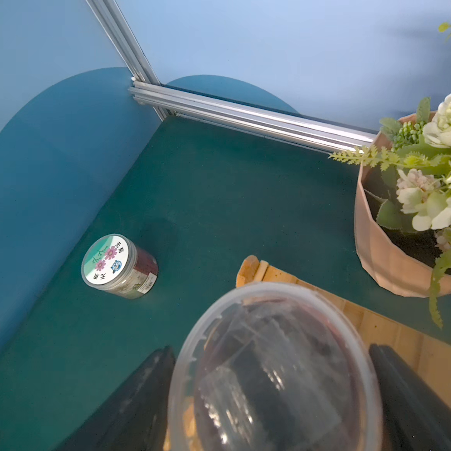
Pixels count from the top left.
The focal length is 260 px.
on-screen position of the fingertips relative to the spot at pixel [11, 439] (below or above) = above
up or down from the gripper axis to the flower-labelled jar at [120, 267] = down
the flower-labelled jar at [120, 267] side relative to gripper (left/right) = left
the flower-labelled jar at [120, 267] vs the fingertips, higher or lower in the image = higher
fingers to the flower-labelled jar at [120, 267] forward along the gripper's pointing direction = 26 cm
